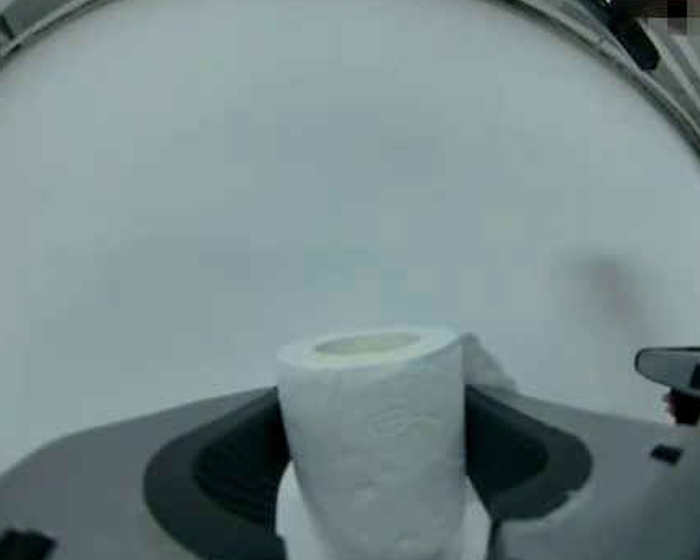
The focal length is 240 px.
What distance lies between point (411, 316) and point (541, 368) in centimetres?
15.6

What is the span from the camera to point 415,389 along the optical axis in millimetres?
61

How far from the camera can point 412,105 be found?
28.0cm

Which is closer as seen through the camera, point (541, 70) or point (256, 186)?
point (256, 186)

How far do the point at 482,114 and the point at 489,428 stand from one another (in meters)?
0.41

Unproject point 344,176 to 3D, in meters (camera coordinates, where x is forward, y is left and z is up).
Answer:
(0.240, 0.007, 0.106)

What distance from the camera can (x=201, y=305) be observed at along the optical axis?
19.9 centimetres

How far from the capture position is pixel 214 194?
0.22m

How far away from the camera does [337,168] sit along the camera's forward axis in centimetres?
24.2

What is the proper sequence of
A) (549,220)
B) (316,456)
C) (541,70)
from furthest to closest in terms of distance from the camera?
(541,70), (549,220), (316,456)

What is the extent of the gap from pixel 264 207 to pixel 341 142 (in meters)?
0.11

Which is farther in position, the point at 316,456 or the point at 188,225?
the point at 188,225

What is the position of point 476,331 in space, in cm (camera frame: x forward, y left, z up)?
(21.0, -11.7, -5.0)

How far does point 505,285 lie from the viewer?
0.732 feet

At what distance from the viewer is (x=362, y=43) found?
316 mm

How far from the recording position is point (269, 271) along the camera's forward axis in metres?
0.21

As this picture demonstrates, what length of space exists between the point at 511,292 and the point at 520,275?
0.078ft

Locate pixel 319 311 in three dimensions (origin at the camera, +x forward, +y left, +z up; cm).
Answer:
(20.5, 2.5, -2.7)

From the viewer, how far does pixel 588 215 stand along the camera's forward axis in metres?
0.26

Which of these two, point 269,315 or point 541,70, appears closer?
point 269,315

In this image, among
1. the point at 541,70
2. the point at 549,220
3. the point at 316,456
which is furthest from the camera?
the point at 541,70

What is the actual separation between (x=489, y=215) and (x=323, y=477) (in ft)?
0.91
